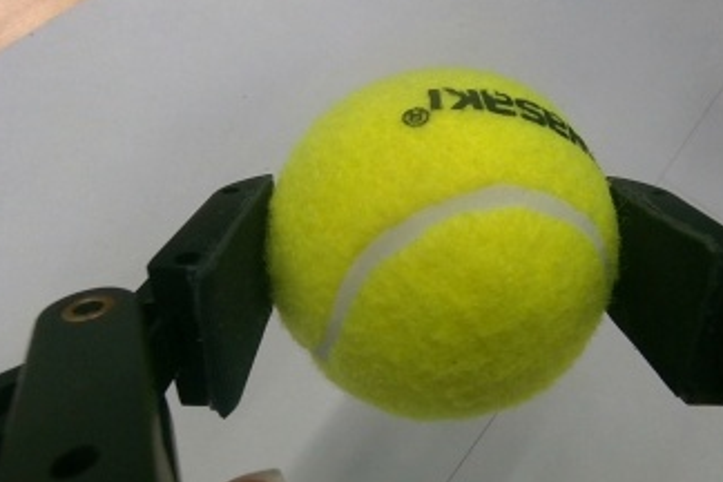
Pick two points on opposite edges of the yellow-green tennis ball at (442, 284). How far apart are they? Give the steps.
Physical size ≈ 5.4 cm
Opposite edges: (442, 70), (442, 416)
Size in the image = 416 - 70 = 346 px
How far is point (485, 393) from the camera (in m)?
0.074
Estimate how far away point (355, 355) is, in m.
0.070
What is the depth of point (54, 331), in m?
0.067
